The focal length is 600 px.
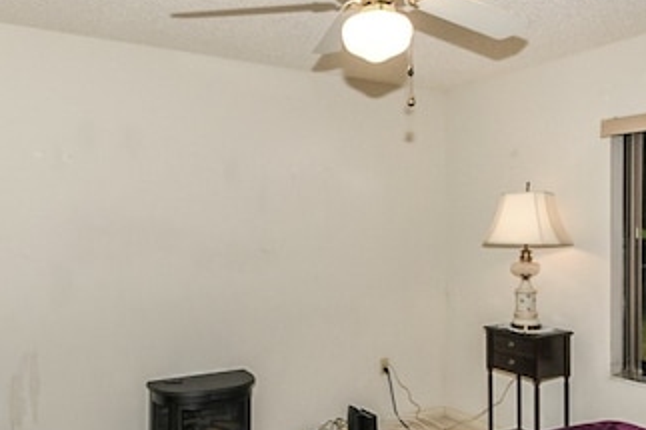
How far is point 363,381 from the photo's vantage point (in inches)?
168

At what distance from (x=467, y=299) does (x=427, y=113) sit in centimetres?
146

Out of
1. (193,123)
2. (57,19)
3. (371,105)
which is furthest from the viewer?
(371,105)

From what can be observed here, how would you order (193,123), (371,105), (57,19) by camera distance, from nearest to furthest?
1. (57,19)
2. (193,123)
3. (371,105)

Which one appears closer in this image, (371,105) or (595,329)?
(595,329)

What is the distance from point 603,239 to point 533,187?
2.03 ft

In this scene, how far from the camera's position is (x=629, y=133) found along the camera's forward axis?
3449mm

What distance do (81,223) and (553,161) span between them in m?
2.94

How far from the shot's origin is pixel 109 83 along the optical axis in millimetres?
3452

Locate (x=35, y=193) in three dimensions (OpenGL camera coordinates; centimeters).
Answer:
(-157, 12, -324)

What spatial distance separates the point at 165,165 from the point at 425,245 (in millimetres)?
2091

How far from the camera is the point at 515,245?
11.8ft

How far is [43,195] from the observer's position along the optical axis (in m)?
3.26

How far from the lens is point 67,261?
3306mm

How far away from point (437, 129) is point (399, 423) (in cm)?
227

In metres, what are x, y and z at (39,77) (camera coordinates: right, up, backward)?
(-1.55, 0.75, -3.26)

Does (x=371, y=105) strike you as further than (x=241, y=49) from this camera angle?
Yes

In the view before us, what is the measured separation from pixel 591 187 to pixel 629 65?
2.38ft

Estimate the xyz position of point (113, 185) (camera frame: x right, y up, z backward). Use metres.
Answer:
(-1.22, 0.17, -3.45)

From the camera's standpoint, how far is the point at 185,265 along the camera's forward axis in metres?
3.65

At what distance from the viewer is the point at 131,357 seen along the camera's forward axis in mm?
3461

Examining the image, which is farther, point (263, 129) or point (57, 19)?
point (263, 129)

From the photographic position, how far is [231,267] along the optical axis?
380 centimetres
